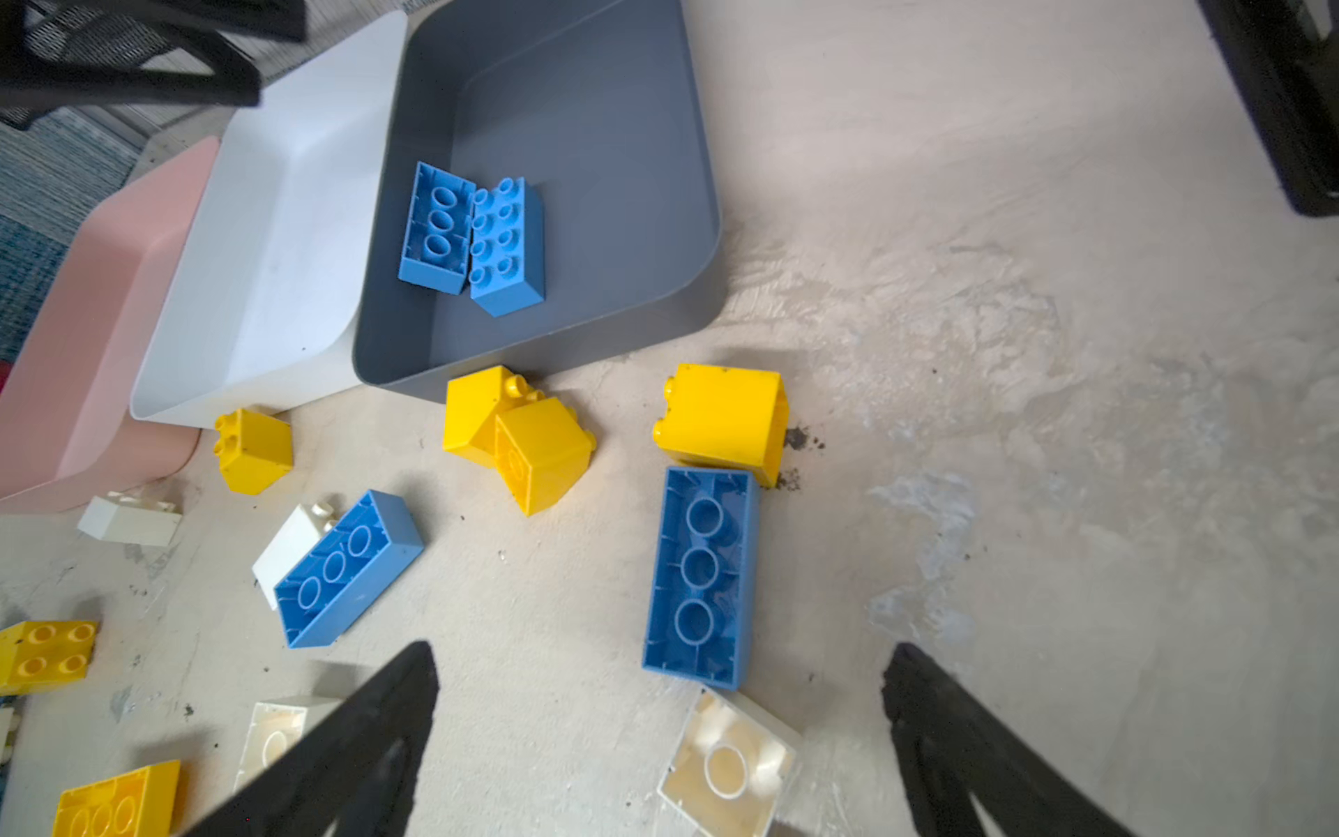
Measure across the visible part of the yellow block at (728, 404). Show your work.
Physical size ~ 3.3 cm
Endpoints: (711, 466), (738, 369)
Size in the image = sqrt((738 - 711)**2 + (466 - 369)**2) = 101 px
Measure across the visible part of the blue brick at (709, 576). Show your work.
Physical size ~ 3.4 cm
Endpoints: (655, 570), (753, 582)
Size in the image = sqrt((753 - 655)**2 + (582 - 570)**2) = 99 px
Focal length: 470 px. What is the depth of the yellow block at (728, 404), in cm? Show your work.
Distance = focal length * physical size / size in the image = 470 * 3.3 / 101 = 15.4 cm
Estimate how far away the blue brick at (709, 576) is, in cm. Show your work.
Distance = focal length * physical size / size in the image = 470 * 3.4 / 99 = 16.1 cm
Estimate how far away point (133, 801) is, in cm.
21.2
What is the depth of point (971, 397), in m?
0.167
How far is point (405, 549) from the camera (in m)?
0.213
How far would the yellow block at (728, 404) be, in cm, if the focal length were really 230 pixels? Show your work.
Distance = focal length * physical size / size in the image = 230 * 3.3 / 101 = 7.5 cm
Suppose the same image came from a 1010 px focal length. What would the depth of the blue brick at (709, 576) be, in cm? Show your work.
Distance = focal length * physical size / size in the image = 1010 * 3.4 / 99 = 34.7 cm
